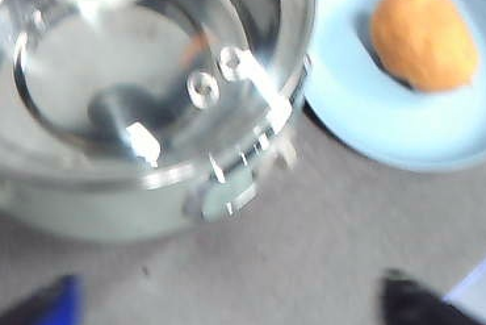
If the image were rotated by four quarter turns, would the lid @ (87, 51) sit on the right or left?
left

I want to add a text label beside the lid on its side facing the gripper. Should it go to the left or right of the lid?
right

